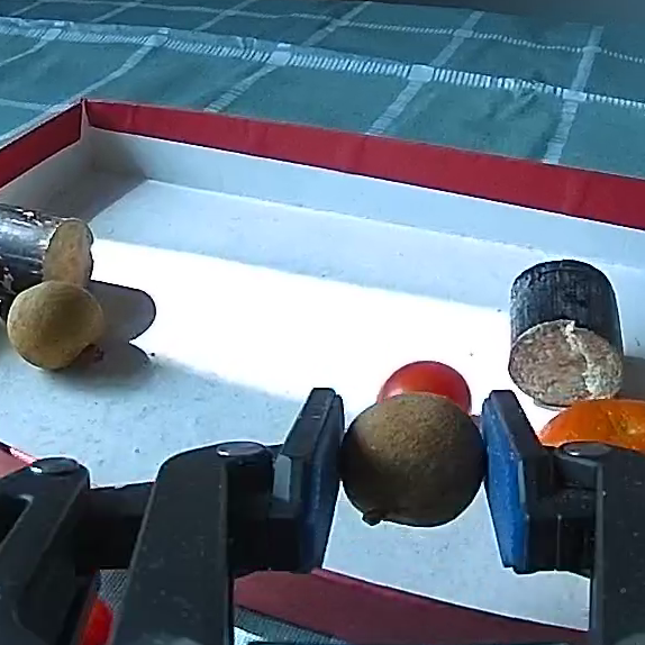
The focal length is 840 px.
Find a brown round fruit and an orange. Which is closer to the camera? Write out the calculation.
Brown round fruit: pixel (409, 461), depth ≈ 12.2 cm
Orange: pixel (641, 425), depth ≈ 19.4 cm
Comparison: 12.2 < 19.4
Closer to the camera: brown round fruit
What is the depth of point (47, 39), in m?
0.548
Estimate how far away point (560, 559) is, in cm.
9.3
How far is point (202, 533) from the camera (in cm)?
7.5
